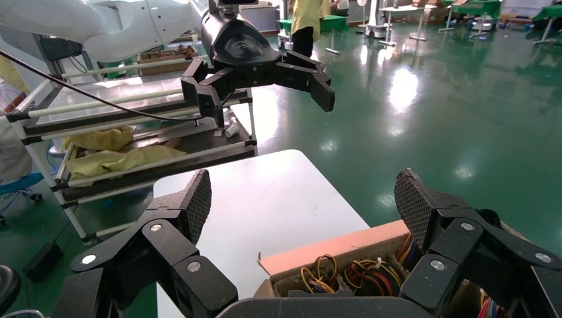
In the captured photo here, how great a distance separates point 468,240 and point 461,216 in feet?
0.055

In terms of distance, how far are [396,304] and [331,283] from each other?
13.91 inches

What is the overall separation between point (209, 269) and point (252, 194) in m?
0.880

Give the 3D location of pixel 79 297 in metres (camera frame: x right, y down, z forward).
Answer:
(-0.052, 0.035, 0.073)

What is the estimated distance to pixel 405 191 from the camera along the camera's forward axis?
0.450 ft

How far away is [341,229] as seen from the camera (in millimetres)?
817

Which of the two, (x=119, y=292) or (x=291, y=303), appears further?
(x=119, y=292)

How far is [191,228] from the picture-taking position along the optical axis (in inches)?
4.63

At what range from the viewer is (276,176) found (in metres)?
1.035

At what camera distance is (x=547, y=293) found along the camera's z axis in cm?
7.6

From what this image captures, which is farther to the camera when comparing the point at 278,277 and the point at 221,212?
the point at 221,212

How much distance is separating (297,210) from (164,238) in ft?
2.647

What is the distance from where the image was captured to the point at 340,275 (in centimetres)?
40.7

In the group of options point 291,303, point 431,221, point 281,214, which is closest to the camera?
point 291,303

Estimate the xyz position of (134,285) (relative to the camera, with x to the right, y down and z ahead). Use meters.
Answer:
(-0.049, 0.041, 0.095)

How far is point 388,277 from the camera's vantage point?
38.9cm

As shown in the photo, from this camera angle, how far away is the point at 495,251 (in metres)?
0.094

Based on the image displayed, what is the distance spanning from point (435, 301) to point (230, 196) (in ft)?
2.970

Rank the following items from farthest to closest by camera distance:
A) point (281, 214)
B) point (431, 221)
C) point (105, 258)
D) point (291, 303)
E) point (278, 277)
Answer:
point (281, 214)
point (278, 277)
point (431, 221)
point (105, 258)
point (291, 303)

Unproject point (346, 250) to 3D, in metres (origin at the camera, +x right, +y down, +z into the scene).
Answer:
(0.093, 0.129, 0.421)

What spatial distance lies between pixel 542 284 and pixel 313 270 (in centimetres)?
34.9

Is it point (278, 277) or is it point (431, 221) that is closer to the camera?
point (431, 221)

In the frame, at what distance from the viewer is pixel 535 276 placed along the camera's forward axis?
0.262 ft
